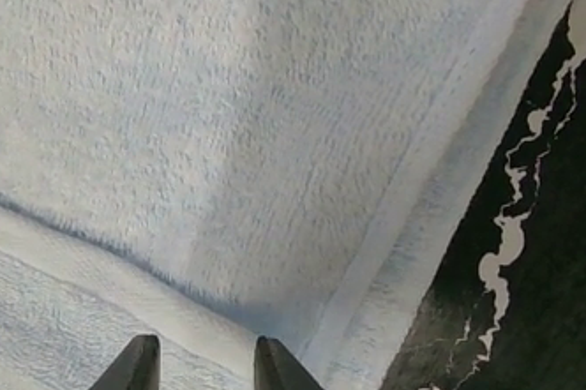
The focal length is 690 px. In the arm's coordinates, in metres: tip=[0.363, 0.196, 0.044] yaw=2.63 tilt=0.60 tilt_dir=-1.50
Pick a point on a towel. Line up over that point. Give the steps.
Towel: pixel (4, 105)
Going straight down, the gripper lands at: (254, 290)
Error right in the picture ~ -0.069 m
Error up in the picture ~ 0.045 m
Picture right, in the arm's axes = (cos(yaw), sin(yaw)) = (cos(2.63), sin(2.63)) = (-0.872, 0.490)
Picture up, in the arm's axes = (-sin(yaw), cos(yaw)) = (-0.490, -0.872)
Move = error right * picture right + error up * picture up = -0.069 * (-0.872, 0.490) + 0.045 * (-0.490, -0.872) = (0.038, -0.073) m
Target = tip + move = (0.363, 0.196) + (0.038, -0.073) = (0.401, 0.123) m
Distance to move = sqrt(0.038**2 + (-0.073)**2) = 0.082 m
Lined up before the move (within 0.02 m)? 0.082 >= 0.02, so no
